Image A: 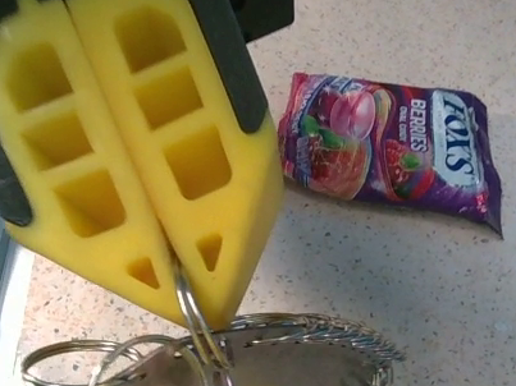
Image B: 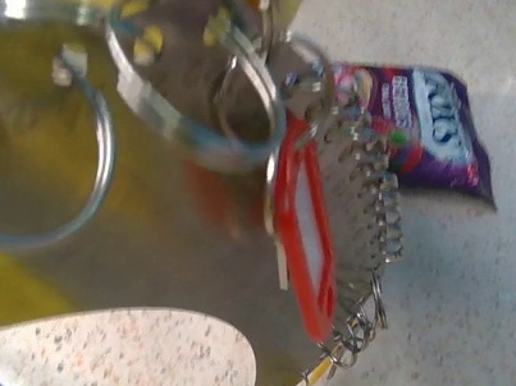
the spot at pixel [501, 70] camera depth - 45.6 cm
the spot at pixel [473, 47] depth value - 48.2 cm
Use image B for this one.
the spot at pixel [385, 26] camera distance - 50.4 cm
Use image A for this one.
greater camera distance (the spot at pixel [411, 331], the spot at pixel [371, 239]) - the spot at pixel [371, 239]
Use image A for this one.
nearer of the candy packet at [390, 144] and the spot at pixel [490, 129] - the candy packet at [390, 144]
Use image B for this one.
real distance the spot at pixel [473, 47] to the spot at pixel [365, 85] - 17.4 cm
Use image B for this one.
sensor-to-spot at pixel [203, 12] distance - 6.6 cm
